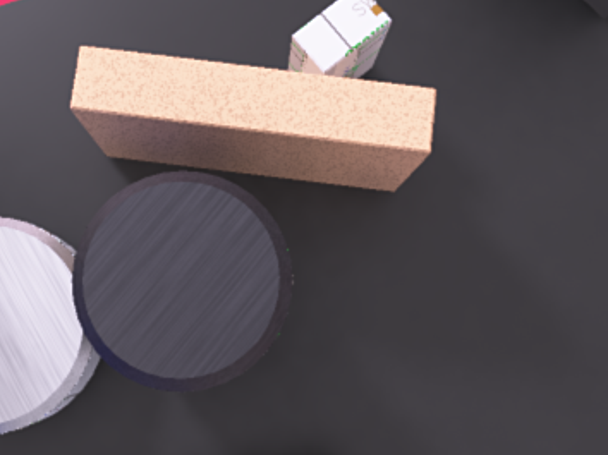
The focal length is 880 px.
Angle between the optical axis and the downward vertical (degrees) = 8 degrees
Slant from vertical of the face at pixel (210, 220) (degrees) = 90 degrees
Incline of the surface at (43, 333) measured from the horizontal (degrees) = 0 degrees
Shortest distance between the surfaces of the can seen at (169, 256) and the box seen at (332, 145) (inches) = 0.9 in
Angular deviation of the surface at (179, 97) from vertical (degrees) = 90 degrees
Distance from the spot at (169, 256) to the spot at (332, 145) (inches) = 3.3 in
